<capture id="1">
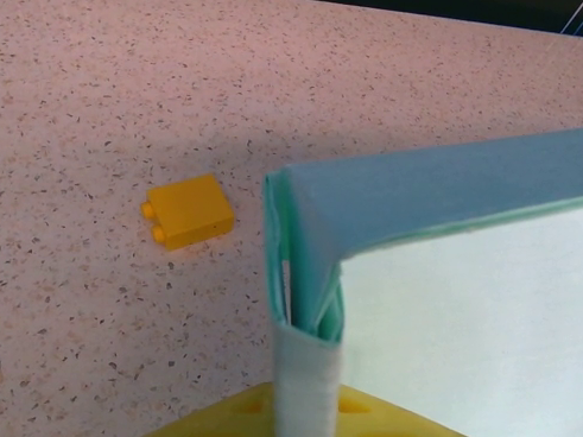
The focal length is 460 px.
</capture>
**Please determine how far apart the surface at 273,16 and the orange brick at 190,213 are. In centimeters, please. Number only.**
22.8

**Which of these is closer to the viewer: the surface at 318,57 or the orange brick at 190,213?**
orange brick at 190,213

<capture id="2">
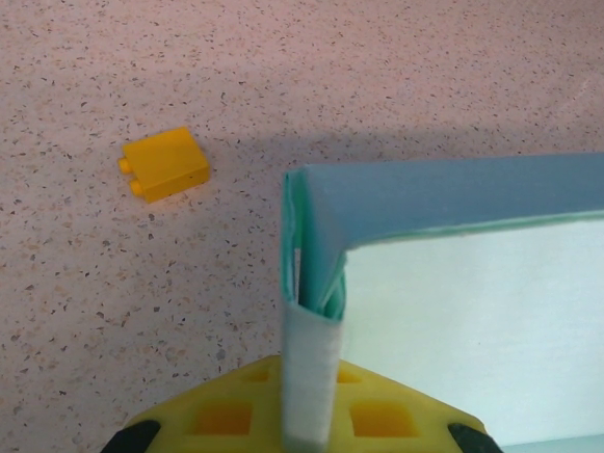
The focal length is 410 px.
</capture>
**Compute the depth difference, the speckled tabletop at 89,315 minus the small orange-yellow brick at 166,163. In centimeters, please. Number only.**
-3.1

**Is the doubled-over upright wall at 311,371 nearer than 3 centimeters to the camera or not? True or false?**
false

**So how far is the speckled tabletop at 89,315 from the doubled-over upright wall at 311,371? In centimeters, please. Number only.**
17.4

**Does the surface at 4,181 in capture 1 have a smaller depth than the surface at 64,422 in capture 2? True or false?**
false

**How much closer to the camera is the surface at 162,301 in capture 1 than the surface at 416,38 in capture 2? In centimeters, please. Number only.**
12.1

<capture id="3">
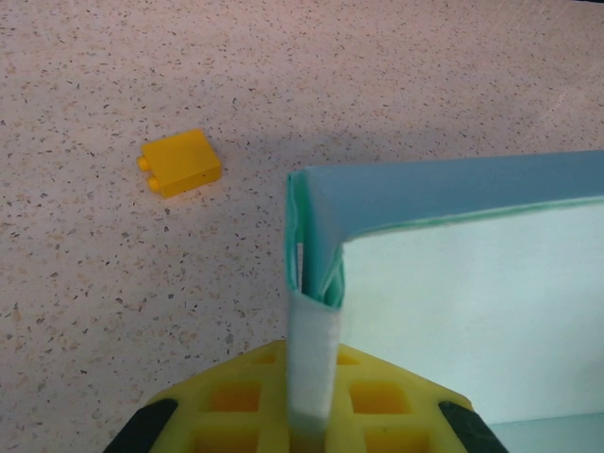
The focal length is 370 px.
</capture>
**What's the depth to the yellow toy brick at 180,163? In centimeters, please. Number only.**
21.9

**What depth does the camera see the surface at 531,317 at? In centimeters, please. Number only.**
10.6

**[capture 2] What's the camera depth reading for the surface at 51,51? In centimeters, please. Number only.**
26.2

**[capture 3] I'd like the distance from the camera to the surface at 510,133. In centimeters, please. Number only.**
32.3

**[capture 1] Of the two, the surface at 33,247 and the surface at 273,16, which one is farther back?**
surface at 273,16

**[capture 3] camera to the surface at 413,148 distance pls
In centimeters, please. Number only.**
28.8

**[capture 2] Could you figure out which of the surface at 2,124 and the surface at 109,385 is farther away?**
surface at 2,124

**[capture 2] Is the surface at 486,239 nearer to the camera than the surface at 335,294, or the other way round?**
surface at 335,294

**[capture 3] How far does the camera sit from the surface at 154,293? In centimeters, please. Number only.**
19.6

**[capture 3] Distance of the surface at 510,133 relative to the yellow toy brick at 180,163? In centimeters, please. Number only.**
28.1

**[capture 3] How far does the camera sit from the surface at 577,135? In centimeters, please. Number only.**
34.5

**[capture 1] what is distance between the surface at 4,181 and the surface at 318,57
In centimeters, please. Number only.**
24.3

